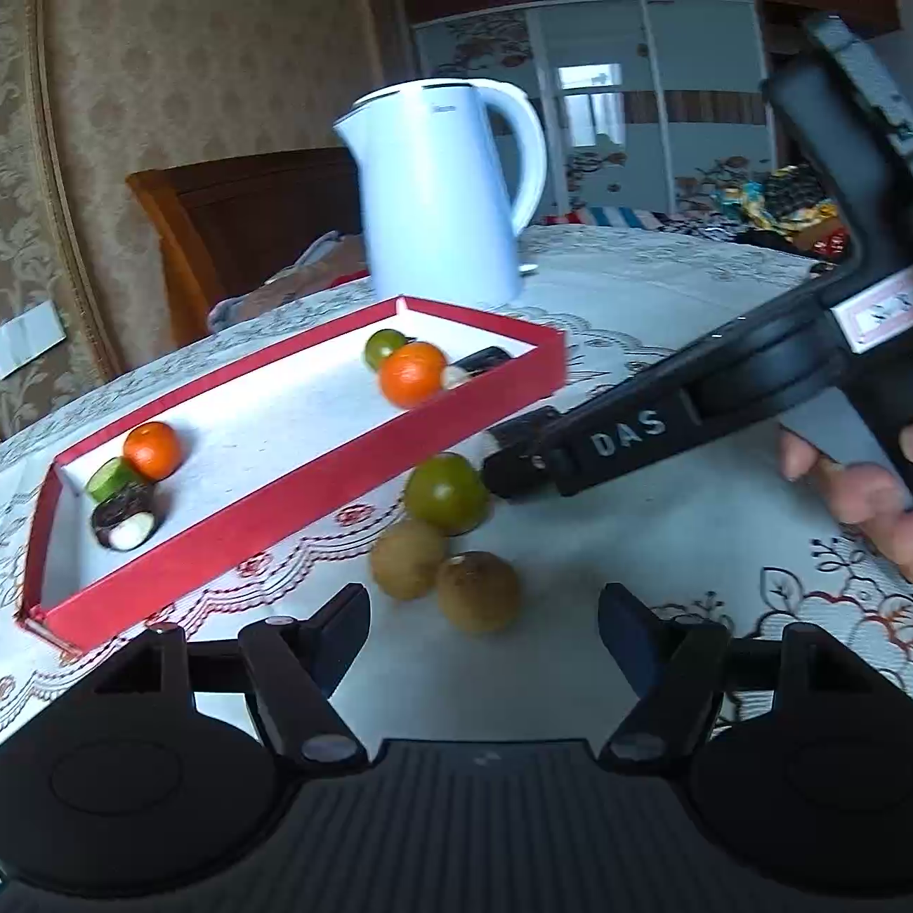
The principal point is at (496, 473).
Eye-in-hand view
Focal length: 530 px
1. With the camera at the origin and axes x right, y up, z backward, what are the coordinates of the white kettle in mm?
(-40, 222, -444)
